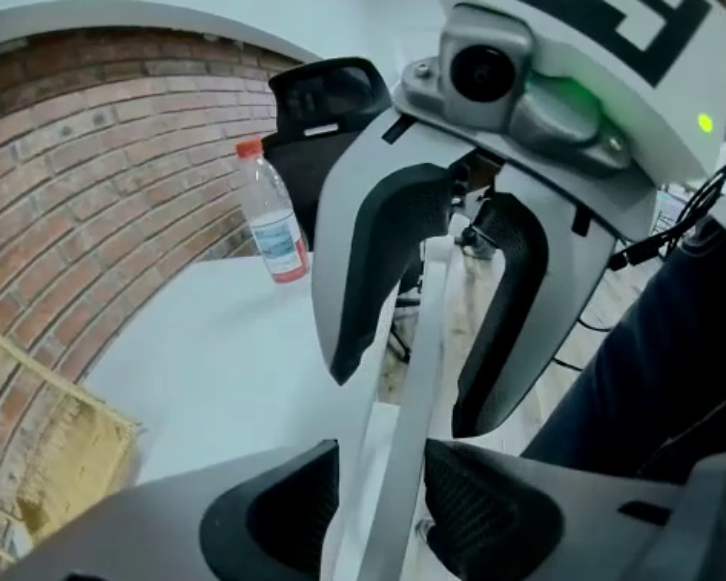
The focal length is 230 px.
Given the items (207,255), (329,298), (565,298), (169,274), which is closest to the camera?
(565,298)

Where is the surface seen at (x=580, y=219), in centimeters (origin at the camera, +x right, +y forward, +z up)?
(8.8, 7.3, 3.3)

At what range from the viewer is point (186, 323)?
0.370 m

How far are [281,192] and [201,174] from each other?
0.552 meters

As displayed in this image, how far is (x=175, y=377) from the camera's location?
27.0 centimetres

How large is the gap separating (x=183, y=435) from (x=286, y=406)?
13.4 centimetres

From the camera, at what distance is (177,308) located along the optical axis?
42.2 centimetres

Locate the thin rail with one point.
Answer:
(398, 437)

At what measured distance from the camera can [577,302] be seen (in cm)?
7.1

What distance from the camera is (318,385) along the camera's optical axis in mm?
233

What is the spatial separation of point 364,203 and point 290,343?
0.232 meters

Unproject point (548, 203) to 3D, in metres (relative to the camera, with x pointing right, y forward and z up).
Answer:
(0.073, 0.077, 0.038)

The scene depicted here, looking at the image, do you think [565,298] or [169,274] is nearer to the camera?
[565,298]

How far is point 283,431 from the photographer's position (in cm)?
19.5

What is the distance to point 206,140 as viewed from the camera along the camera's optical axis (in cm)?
61.6

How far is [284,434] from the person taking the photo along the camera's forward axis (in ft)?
0.631

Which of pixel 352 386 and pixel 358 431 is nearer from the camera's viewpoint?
pixel 358 431
